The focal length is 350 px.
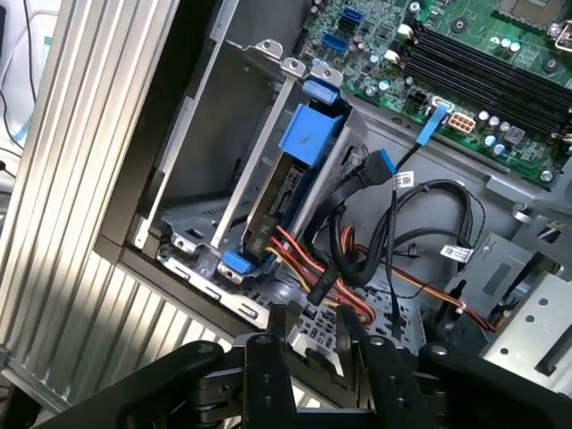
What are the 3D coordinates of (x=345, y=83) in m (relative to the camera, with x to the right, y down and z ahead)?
(0.052, -0.120, 0.314)

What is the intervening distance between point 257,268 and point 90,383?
16.69 inches

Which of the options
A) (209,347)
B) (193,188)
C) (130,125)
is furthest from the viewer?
(130,125)

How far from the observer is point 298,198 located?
0.206 metres

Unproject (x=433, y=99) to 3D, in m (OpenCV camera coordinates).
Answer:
(0.121, -0.098, 0.289)

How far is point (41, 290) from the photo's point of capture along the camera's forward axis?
1.586 ft

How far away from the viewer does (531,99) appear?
0.273 m

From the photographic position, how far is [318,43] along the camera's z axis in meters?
0.309

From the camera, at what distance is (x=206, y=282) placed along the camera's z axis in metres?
0.208

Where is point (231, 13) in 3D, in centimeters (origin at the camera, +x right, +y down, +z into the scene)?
(-2.8, -10.5, 17.9)

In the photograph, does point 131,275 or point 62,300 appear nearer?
point 131,275

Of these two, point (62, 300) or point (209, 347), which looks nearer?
point (209, 347)

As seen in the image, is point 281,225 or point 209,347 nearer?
point 209,347

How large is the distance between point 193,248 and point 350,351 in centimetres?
12.6

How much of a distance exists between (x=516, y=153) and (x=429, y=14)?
134 mm

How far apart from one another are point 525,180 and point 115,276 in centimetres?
45.5

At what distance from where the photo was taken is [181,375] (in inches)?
3.72

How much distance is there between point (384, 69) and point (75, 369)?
0.547 metres

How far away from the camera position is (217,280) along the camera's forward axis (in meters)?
0.215

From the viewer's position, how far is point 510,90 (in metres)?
0.276

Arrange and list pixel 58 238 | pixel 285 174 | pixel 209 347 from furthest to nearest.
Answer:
1. pixel 58 238
2. pixel 285 174
3. pixel 209 347

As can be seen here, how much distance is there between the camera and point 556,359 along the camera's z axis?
0.168 metres

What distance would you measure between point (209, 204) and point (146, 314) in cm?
22.8
